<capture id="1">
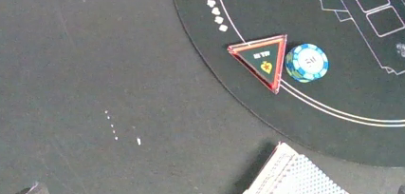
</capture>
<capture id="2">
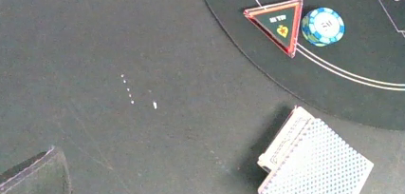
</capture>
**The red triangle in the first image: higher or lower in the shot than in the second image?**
lower

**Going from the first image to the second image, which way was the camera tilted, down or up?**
down

